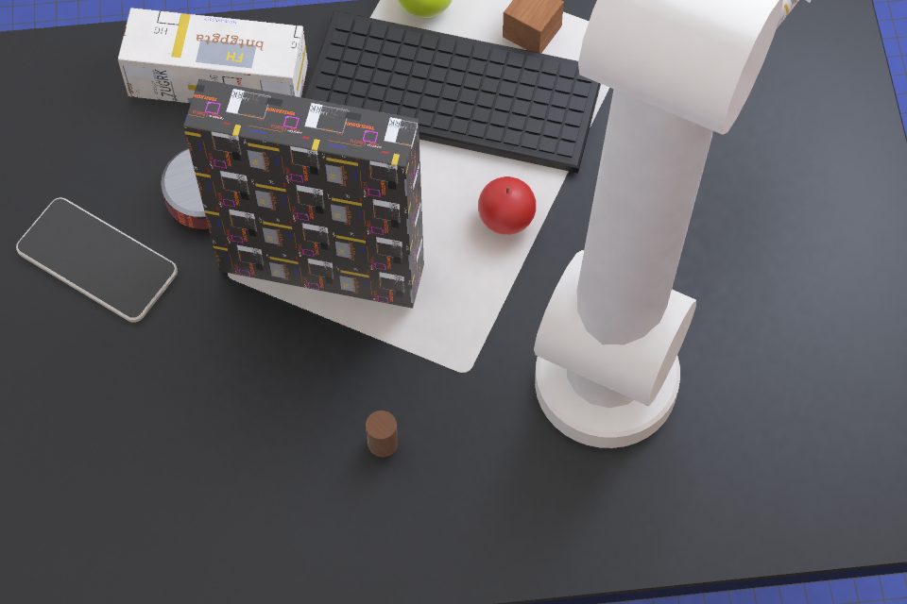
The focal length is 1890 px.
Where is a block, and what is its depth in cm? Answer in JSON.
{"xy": [532, 23], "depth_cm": 199.6}
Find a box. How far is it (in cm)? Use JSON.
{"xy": [309, 192], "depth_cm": 172.6}
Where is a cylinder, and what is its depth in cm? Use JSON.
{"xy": [382, 433], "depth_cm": 179.0}
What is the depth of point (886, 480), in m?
1.816
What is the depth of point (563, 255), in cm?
192.6
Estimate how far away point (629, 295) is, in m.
1.624
